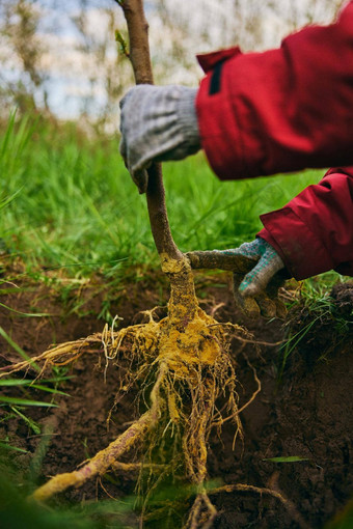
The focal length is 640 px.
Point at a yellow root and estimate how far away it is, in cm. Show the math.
Location: (97, 461)
Opposite edges: (37, 500), (153, 422)
Apparent span = sqrt((153 - 37)**2 + (500 - 422)**2) = 140 px
True span ~ 16.1 cm
Depth = focal length * true span / apparent span = 640 * 16.1 / 140 = 73.6 cm
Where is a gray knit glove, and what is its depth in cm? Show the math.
Location: (157, 128)
Opposite edges: (133, 179), (177, 85)
Apparent span = sqrt((177 - 133)**2 + (179 - 85)**2) = 104 px
True span ~ 10.6 cm
Depth = focal length * true span / apparent span = 640 * 10.6 / 104 = 65.2 cm
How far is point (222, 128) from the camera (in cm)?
62.8
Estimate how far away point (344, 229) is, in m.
0.794
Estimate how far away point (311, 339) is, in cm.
89.8
